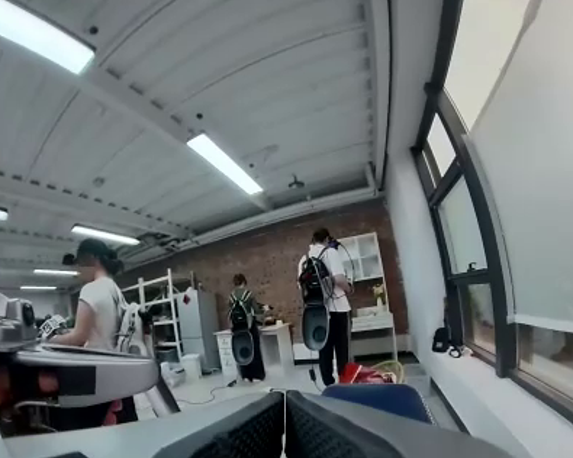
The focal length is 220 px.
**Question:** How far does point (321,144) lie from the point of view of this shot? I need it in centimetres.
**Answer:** about 291.7 cm

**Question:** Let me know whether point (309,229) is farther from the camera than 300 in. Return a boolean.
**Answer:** false

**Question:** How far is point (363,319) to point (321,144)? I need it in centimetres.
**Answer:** about 240.9 cm

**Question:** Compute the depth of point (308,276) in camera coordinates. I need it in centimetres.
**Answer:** about 214.2 cm

